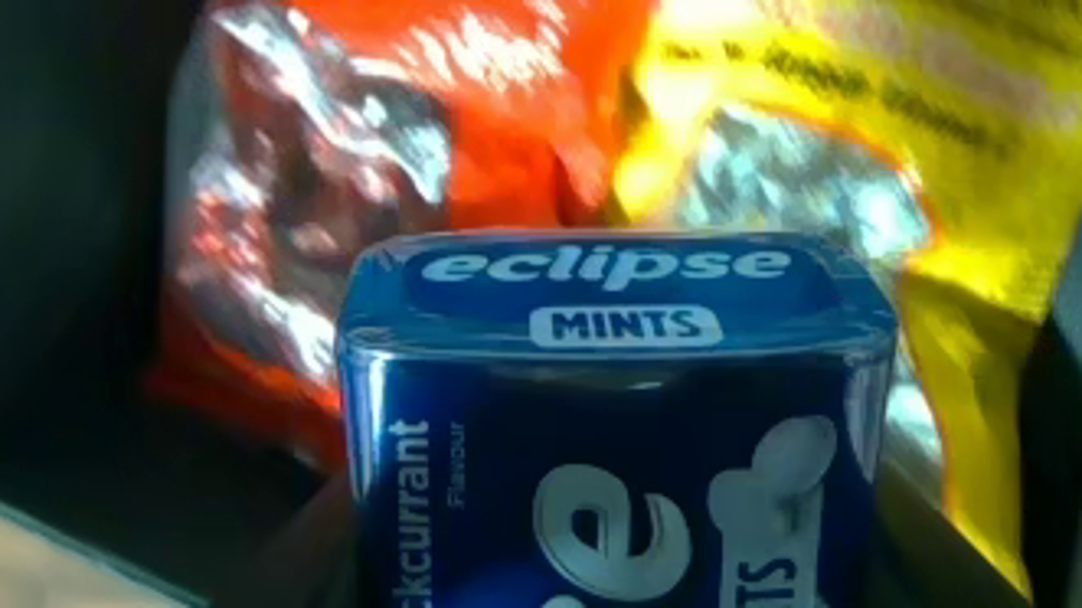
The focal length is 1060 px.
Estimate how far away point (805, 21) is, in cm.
15.9
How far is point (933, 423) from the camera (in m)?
0.17
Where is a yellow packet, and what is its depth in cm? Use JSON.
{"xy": [894, 80], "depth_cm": 15.5}
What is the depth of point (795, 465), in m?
0.07
